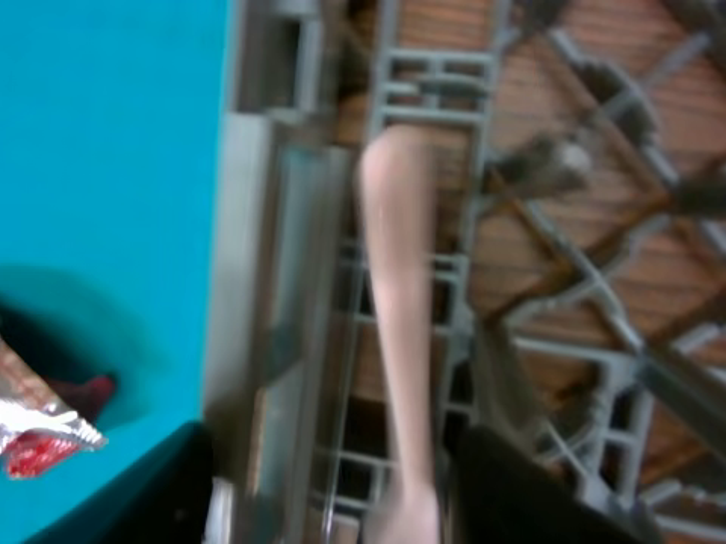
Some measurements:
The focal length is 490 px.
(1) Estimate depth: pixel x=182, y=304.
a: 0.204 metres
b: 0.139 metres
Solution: a
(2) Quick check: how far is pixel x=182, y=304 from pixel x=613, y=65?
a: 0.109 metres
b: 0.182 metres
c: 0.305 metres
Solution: b
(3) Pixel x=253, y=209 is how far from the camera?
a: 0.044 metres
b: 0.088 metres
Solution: b
